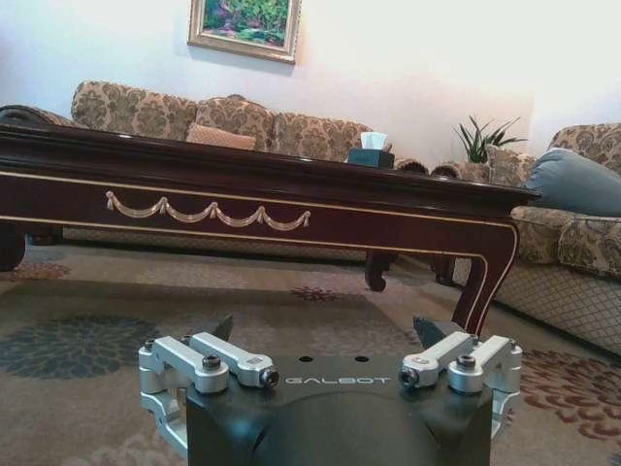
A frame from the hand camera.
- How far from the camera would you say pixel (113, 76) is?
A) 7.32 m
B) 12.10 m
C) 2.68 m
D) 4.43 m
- C
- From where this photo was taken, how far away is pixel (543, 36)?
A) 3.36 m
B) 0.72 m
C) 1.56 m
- A
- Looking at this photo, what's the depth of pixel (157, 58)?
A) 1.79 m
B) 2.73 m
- B
